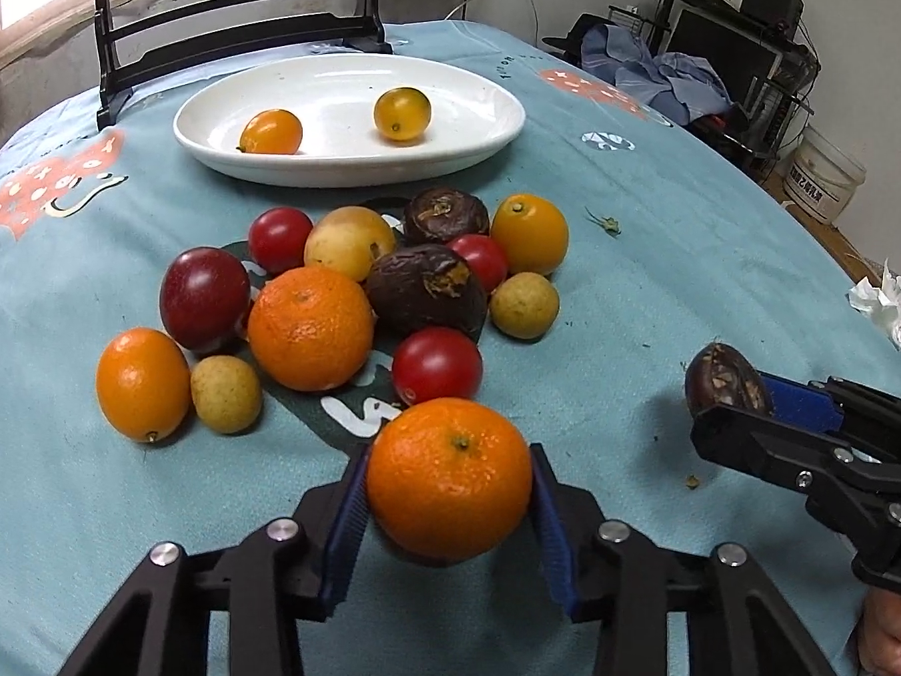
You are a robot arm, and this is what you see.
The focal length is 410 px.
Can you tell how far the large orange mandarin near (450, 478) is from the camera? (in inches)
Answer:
approx. 3.6 in
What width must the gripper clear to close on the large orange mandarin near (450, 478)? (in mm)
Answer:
approx. 43 mm
